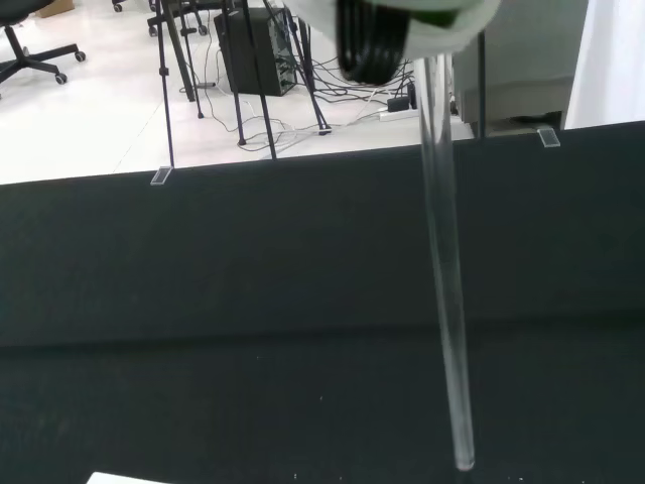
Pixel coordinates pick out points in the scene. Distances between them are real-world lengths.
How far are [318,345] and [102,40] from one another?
408.6 centimetres

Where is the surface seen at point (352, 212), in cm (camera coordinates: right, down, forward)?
(3.0, -3.4, 68.0)

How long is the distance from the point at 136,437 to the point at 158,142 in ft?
7.632

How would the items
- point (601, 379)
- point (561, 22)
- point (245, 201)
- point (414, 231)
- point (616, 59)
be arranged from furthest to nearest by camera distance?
point (561, 22)
point (616, 59)
point (245, 201)
point (414, 231)
point (601, 379)

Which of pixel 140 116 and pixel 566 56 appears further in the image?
pixel 140 116

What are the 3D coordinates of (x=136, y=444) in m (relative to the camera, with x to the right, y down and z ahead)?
(-0.141, 0.151, 0.464)

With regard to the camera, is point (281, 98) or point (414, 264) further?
point (281, 98)

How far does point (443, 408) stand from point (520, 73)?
69.27 inches

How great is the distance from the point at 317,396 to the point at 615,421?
0.209 meters

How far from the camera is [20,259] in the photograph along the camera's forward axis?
2.290 ft

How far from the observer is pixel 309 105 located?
275.0 centimetres

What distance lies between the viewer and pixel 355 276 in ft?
1.928

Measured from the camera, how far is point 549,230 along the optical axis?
1.978ft

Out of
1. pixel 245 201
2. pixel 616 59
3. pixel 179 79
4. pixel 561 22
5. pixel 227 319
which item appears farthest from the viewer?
pixel 179 79

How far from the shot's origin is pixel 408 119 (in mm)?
2495

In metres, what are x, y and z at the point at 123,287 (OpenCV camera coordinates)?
(-0.204, 0.046, 0.626)

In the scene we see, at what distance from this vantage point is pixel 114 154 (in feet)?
8.555

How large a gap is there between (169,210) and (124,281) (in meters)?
0.134

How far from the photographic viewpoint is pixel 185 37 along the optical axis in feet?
10.682

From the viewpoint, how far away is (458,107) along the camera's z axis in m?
2.237

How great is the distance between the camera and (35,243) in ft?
2.370

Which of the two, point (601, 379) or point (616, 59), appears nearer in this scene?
point (601, 379)

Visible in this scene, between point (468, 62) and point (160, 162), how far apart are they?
1.249 meters
